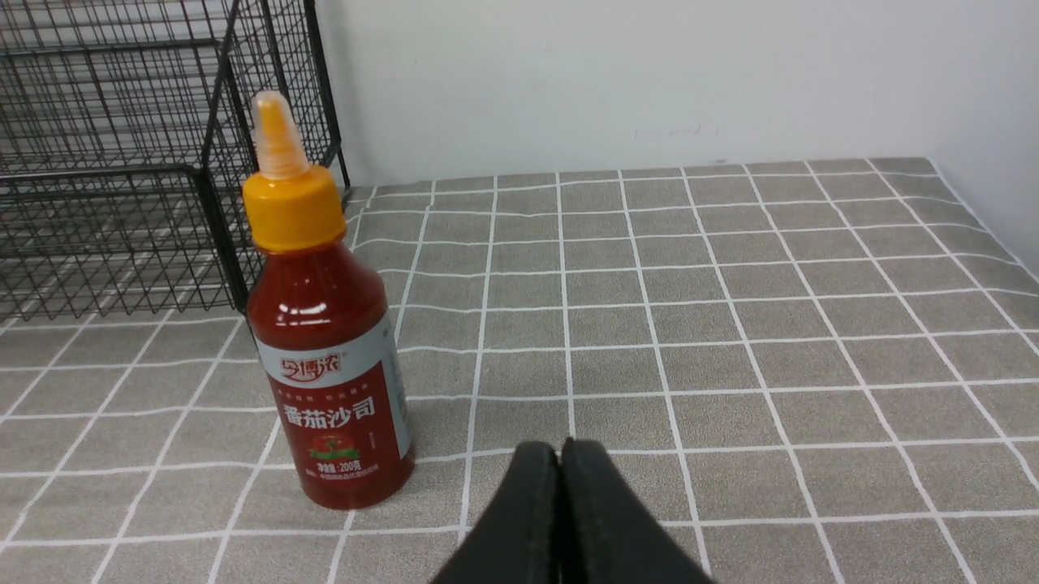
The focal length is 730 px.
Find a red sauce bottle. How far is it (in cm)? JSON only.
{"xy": [319, 317], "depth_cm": 27.3}
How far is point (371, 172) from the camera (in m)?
0.595
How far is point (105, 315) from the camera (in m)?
0.455
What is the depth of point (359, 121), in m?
0.568
